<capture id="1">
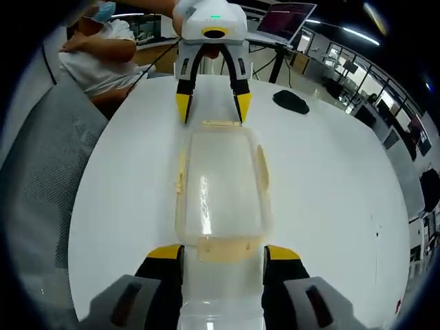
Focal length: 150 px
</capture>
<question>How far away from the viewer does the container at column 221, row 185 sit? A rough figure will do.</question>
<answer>0.18 m</answer>
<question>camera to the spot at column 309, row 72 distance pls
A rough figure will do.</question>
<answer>2.84 m</answer>
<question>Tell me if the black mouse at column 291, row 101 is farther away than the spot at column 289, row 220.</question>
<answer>yes</answer>
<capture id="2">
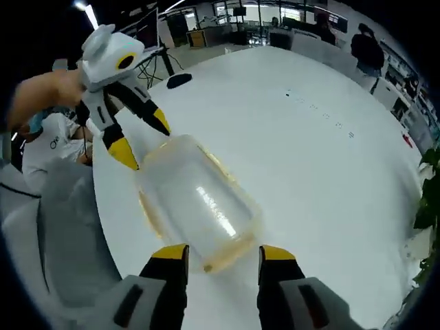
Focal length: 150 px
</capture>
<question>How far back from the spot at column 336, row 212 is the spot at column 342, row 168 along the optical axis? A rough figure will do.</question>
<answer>0.03 m</answer>
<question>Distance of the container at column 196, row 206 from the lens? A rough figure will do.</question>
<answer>0.23 m</answer>
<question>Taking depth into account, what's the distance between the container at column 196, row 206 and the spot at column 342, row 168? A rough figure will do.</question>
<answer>0.29 m</answer>
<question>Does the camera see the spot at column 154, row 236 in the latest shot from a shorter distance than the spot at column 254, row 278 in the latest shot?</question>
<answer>no</answer>
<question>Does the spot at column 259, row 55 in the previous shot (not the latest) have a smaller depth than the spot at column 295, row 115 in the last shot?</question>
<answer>no</answer>
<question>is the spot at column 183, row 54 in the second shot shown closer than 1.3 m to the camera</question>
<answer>no</answer>
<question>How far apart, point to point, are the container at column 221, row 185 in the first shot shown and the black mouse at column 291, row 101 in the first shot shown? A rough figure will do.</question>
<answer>0.29 m</answer>
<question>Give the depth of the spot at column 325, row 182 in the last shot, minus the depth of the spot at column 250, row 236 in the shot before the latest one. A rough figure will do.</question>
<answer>0.06 m</answer>
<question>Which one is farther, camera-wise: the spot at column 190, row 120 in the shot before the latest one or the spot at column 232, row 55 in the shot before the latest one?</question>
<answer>the spot at column 190, row 120 in the shot before the latest one</answer>
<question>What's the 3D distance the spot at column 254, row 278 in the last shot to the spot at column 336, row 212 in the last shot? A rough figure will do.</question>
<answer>0.17 m</answer>
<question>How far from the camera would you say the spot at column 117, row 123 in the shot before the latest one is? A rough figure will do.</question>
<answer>0.22 m</answer>
